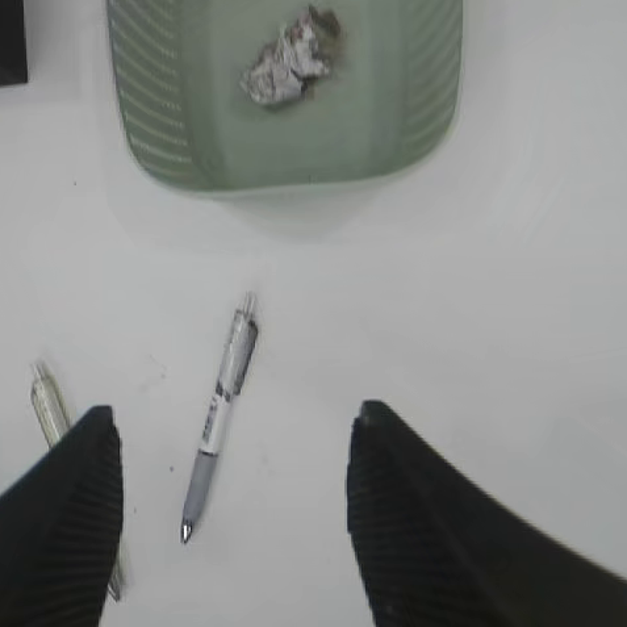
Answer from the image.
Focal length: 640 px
how far is the grey pen located at column 241, row 343 off the gripper centerline, left or right? Answer: Right: 10 millimeters.
Suppose you drive the end effector forward by 460 millimeters. Would you still come up short of the grey pen located at column 241, row 343? Yes or no? Answer: No.
